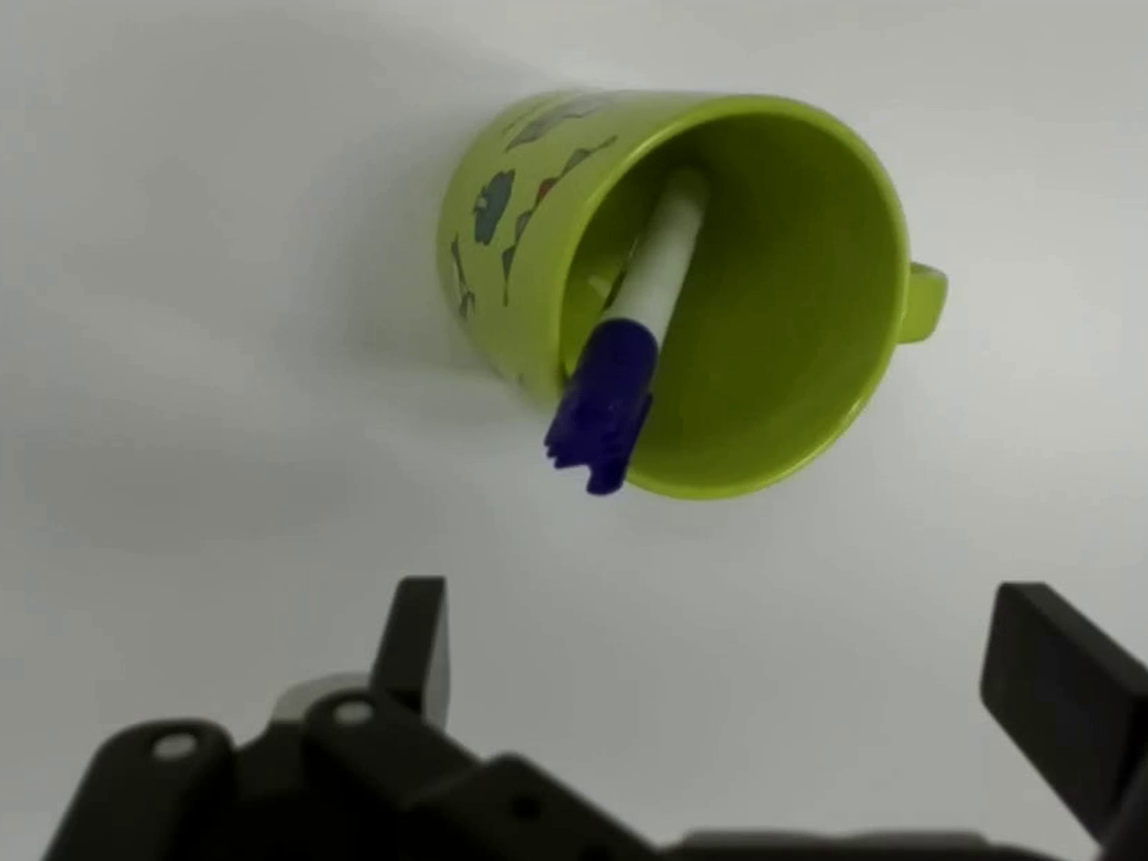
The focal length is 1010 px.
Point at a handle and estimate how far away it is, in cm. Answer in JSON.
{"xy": [929, 285], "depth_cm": 24.4}
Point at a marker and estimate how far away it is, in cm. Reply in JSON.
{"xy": [605, 402], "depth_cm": 19.0}
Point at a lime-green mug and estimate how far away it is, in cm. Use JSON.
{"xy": [807, 292], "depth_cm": 23.7}
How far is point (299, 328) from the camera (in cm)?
26.8
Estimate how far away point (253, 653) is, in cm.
29.9
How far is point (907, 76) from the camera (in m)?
0.30
